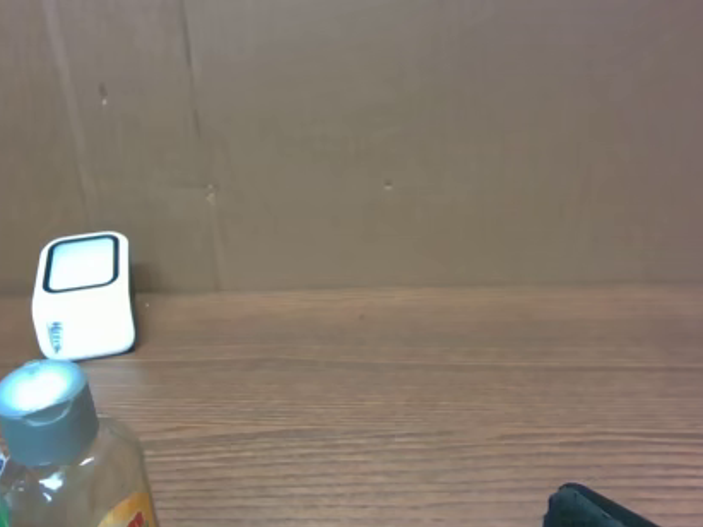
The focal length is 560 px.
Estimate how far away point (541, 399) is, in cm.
42.0
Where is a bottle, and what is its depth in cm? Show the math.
Position in the image: (74, 498)
Edges: (3, 509), (145, 480)
Apparent size = sqrt((145 - 3)^2 + (509 - 480)^2) = 145 px
Physical size ≈ 4.9 cm
Distance from the camera = focal length * physical size / apparent size = 560 * 4.9 / 145 = 18.9 cm
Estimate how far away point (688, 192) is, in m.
0.539
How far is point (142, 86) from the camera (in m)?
0.574
